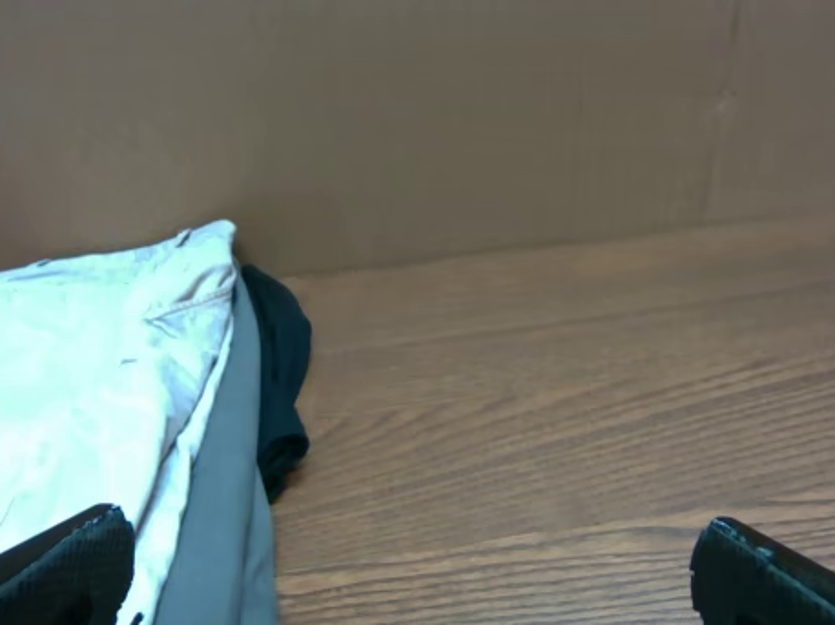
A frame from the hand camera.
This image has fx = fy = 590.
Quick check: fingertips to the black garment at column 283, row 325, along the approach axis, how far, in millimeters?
349 millimeters
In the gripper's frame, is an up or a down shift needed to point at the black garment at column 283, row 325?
down
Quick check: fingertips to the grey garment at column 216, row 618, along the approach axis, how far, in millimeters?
95 millimeters
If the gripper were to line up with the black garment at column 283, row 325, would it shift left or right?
left
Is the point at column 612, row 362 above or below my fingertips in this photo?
above
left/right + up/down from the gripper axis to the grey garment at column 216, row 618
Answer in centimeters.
left by 8.3 centimeters, down by 14.1 centimeters
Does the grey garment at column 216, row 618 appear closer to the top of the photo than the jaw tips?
no
